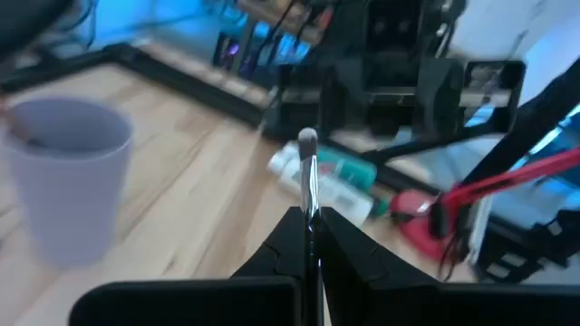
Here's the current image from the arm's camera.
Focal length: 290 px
Pushing the lilac plastic cup from its right side in the image, would it travel toward the middle or the edge of the photo? -> The edge
Which half of a non-mirrored copy of this photo contains the lilac plastic cup, right or left? -> Left
